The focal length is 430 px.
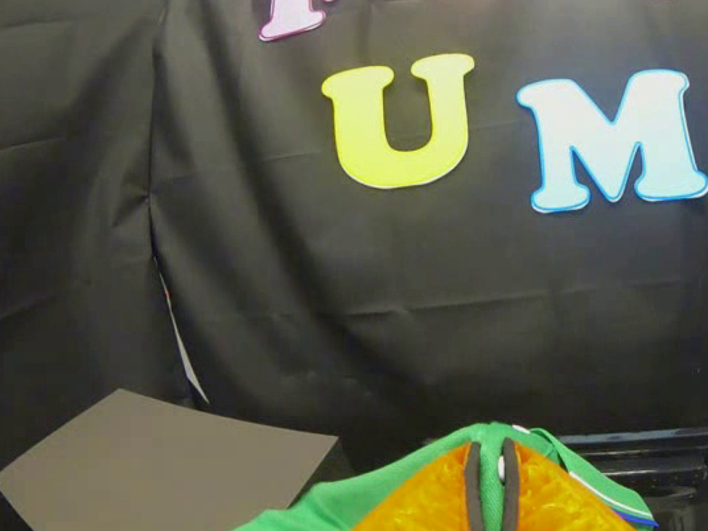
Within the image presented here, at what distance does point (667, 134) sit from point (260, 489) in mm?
917

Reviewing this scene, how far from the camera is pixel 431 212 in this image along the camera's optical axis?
0.88 m

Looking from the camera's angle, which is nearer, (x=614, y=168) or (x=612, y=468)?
(x=612, y=468)

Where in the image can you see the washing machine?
(702, 502)

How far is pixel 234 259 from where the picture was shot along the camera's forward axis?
1.01m

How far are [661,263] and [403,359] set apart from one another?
60.2 centimetres

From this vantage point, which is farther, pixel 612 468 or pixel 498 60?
pixel 498 60

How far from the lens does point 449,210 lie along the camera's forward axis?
2.841 feet

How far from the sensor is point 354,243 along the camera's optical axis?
941mm

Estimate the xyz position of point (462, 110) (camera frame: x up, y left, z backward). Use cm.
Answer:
(37.5, -20.7, -83.4)

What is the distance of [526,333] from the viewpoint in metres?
0.83

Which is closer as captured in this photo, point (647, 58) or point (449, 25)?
point (647, 58)

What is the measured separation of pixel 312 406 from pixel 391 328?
0.32 meters

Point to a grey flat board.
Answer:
(160, 482)

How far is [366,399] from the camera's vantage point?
994 mm

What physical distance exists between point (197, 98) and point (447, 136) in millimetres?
634

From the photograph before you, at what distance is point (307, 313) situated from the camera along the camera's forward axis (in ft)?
3.29

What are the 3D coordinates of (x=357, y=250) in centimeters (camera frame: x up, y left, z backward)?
(3.7, -0.6, -94.0)

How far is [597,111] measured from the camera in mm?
705
